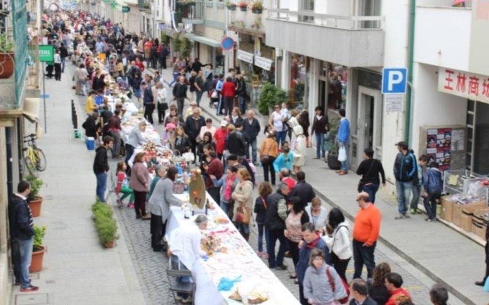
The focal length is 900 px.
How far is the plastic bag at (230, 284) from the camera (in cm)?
1221.9
